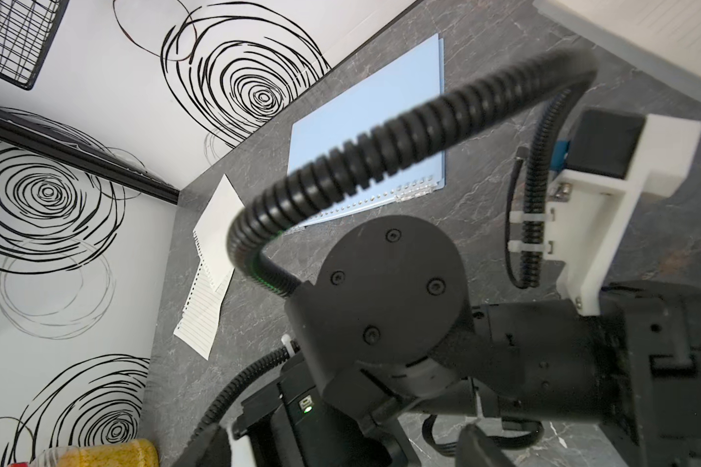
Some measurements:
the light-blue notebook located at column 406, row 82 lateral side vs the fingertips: right
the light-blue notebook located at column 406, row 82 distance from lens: 40.4 cm
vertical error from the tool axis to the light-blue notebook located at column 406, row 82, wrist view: up: 8.3 cm
